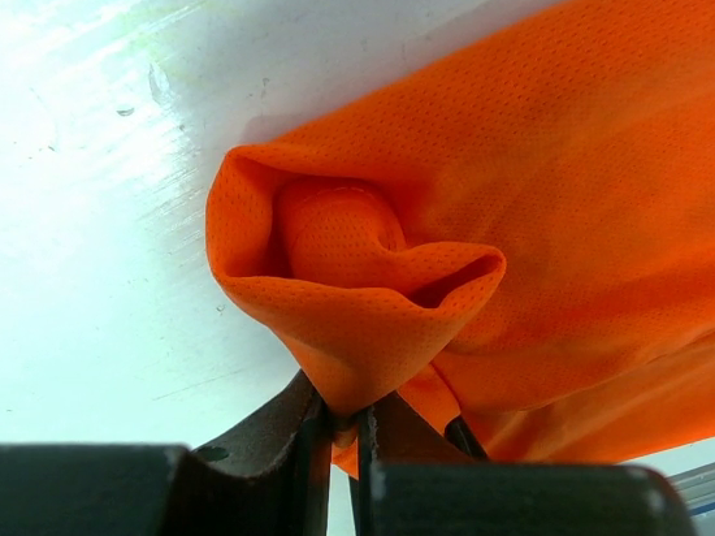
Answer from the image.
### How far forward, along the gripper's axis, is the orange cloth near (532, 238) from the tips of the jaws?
Measured along the approach axis, the fingertips are short of the orange cloth near (532, 238) by 0.015 meters.

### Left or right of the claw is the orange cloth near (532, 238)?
To reach the orange cloth near (532, 238), the hand has to go right.

